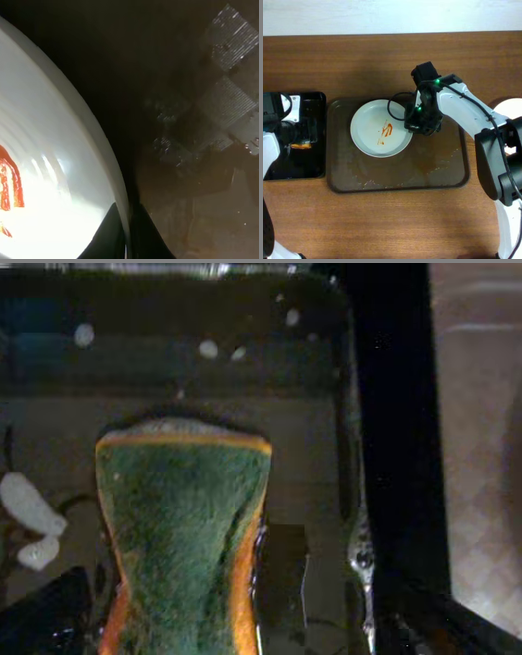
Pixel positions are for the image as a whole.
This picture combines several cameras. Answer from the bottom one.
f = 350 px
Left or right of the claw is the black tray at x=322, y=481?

Right.

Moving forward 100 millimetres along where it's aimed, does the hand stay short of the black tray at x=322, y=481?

No.

